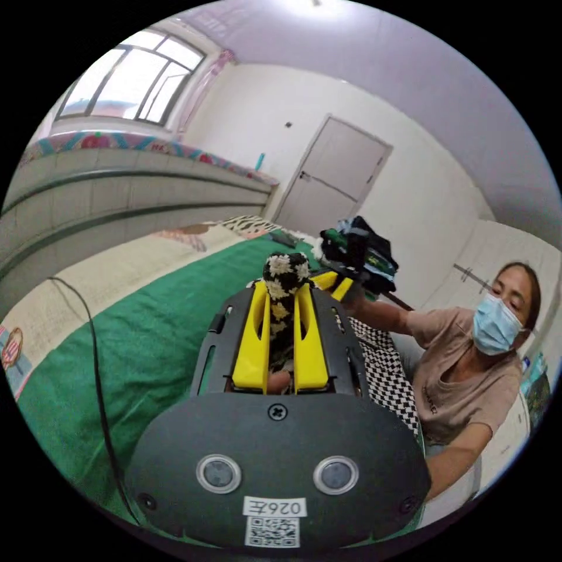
Is the point at (x=254, y=384) less than 10 cm out from the lens? Answer yes or no.
Yes.

Between the point at (x=226, y=360) and the point at (x=244, y=144), which is at greater depth?
The point at (x=244, y=144).

Which of these two is further from the camera: the point at (x=171, y=346), the point at (x=273, y=140)?
The point at (x=273, y=140).

